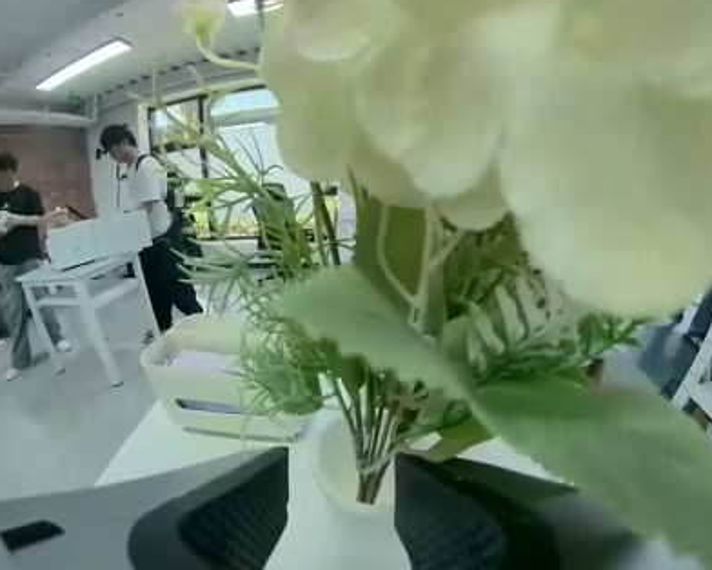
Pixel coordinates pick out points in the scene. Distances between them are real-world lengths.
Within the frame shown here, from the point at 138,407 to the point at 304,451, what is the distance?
157.6 cm

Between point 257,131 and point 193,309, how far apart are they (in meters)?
2.599

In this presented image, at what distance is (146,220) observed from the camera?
1.509 meters

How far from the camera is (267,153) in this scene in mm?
3516

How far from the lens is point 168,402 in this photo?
0.931 feet

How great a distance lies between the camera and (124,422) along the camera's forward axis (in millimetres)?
1111

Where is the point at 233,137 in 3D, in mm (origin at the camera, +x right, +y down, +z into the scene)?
(-1638, -2066, 3389)

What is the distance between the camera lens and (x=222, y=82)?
9.568 ft

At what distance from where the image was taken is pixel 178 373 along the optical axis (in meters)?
0.262

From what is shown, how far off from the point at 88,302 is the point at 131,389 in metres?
0.610

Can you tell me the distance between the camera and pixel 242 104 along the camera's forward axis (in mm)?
3218

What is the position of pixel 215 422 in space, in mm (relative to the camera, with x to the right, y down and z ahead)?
(-177, 169, 292)

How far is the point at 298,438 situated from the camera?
33.3cm
